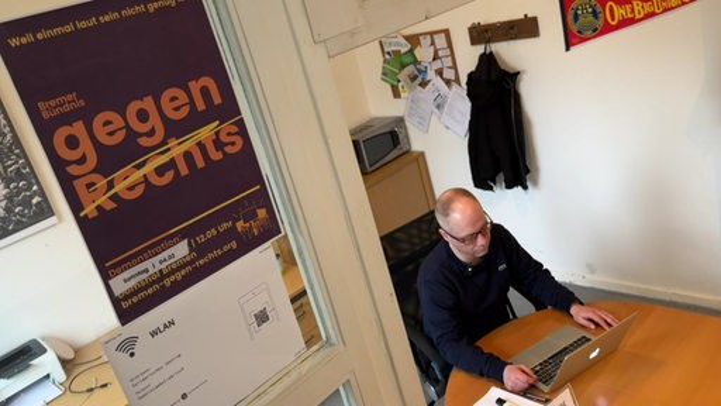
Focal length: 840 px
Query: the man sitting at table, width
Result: Approx. 0.42 m.
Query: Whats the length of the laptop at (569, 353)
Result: Approx. 0.38 m.
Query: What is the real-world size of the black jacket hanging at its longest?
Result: Approx. 0.66 m.
